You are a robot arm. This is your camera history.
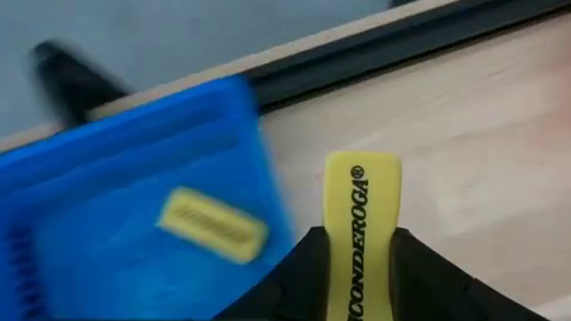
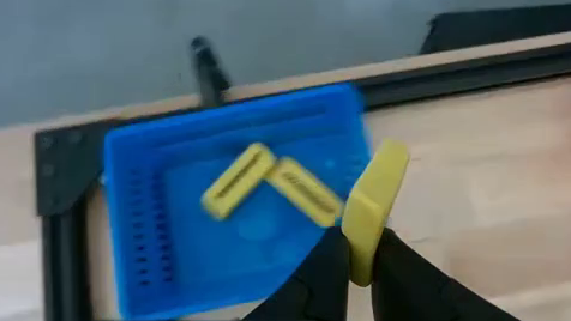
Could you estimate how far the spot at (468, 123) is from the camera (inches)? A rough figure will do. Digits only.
11
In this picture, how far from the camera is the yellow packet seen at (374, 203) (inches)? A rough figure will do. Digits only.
4
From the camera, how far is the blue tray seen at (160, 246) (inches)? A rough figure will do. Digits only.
10
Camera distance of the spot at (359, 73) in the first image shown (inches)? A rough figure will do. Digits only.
9
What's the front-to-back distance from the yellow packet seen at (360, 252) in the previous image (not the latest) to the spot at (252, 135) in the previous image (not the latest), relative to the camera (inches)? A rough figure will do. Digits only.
3
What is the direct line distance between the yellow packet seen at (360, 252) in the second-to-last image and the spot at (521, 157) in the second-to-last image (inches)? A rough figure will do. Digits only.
6
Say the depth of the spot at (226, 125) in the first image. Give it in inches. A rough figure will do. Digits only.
8
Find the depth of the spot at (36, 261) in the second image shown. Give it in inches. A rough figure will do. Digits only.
11
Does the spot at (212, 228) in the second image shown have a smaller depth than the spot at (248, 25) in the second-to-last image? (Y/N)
Y
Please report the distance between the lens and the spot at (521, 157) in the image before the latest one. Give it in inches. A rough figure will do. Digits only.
8
